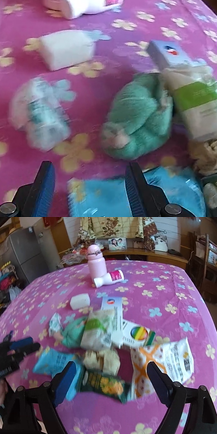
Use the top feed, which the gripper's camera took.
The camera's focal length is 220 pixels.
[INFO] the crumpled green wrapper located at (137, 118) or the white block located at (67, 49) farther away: The white block
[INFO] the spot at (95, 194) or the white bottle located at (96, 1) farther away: The white bottle located at (96, 1)
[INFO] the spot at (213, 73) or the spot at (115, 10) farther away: The spot at (115, 10)
